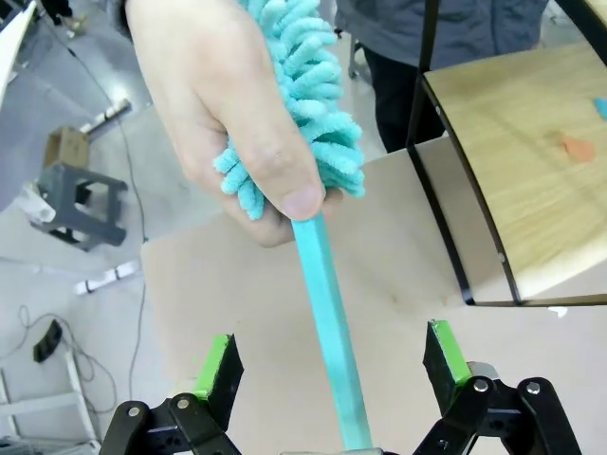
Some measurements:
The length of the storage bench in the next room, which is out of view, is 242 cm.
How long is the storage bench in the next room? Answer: 242 cm
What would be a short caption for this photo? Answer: A hand holding a fluffy teal duster near a gripper
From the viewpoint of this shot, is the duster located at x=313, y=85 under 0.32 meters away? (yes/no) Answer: yes
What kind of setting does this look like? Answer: An indoor workspace with a grey floor
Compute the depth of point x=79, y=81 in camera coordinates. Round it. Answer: Depth: 1.89 meters.
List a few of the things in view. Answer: Hand, duster, gripper jaws, wooden shelf, stool, cables
